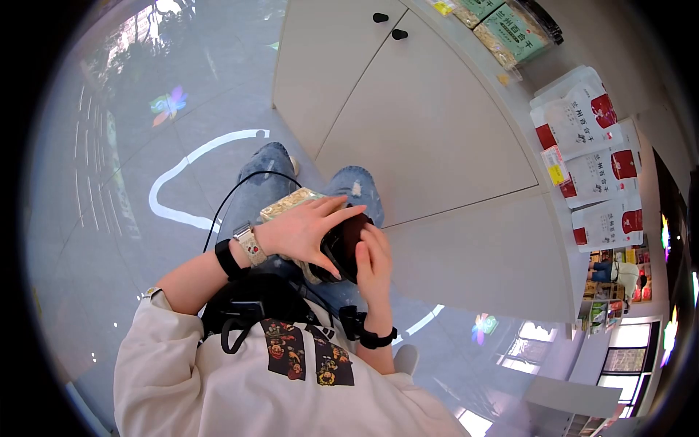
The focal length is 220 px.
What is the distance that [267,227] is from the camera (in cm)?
28.8

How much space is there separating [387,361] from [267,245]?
282 millimetres

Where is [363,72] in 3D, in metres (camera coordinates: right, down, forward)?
(-0.005, -0.369, 0.458)

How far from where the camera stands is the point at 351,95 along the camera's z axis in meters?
0.55

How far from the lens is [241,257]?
257 millimetres

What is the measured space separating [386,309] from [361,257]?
99 mm

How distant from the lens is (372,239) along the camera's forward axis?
32.8 cm

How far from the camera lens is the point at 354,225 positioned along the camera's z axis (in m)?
0.33

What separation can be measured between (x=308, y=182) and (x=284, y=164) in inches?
19.95

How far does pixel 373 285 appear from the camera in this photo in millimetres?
312

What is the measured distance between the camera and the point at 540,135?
314mm

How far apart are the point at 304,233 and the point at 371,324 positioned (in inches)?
7.00

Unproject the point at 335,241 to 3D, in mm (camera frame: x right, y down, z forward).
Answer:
(-46, 27, 337)

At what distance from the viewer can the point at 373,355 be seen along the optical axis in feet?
1.09

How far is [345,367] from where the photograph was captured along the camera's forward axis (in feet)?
0.81

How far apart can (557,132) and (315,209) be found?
18.59 inches

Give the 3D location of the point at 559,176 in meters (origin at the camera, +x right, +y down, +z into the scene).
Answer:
(0.362, -0.088, 0.294)

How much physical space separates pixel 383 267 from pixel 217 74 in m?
1.52
